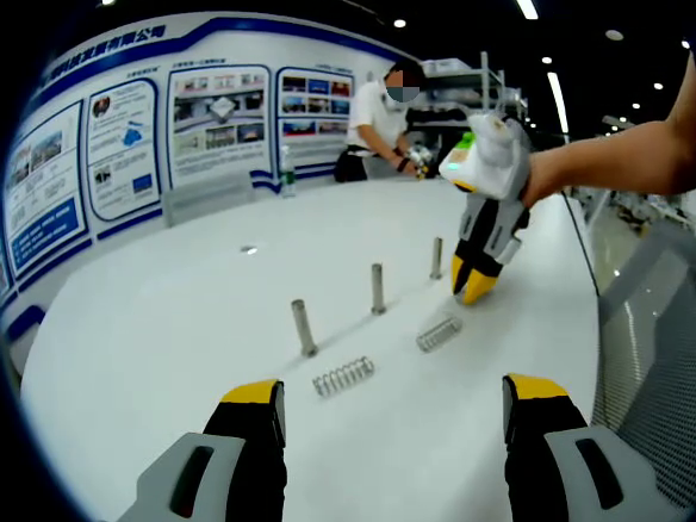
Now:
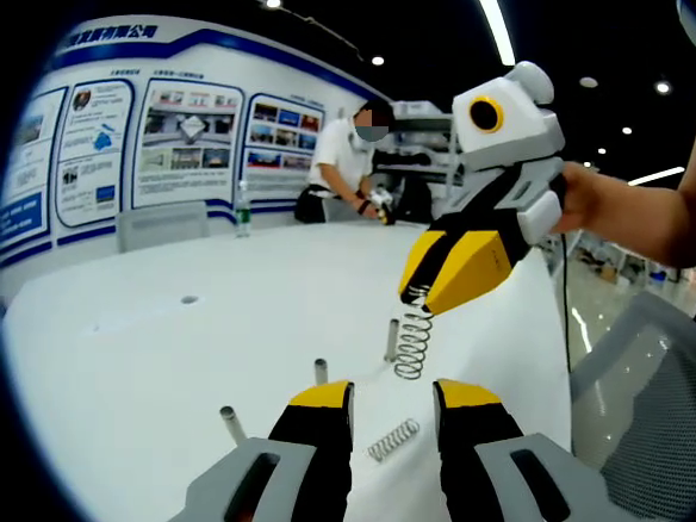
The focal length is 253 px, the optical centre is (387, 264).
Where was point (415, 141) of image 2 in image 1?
[448, 97]
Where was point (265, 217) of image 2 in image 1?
[305, 182]
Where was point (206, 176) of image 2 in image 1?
[243, 151]
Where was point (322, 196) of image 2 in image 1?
[361, 155]
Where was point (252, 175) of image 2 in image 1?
[289, 144]
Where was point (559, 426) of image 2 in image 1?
[588, 337]
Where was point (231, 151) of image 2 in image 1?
[265, 124]
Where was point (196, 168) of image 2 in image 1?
[231, 145]
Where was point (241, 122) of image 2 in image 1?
[271, 96]
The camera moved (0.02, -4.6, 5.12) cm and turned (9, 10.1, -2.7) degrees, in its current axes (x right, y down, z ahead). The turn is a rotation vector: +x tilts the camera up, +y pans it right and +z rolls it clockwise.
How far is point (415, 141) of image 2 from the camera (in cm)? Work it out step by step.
Match in image 1: (448, 97)
Lens distortion: too large to triangulate
Depth ≈ 287.0 cm
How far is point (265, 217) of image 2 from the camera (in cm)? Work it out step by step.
Match in image 1: (305, 182)
Lens distortion: too large to triangulate
Depth ≈ 232.3 cm
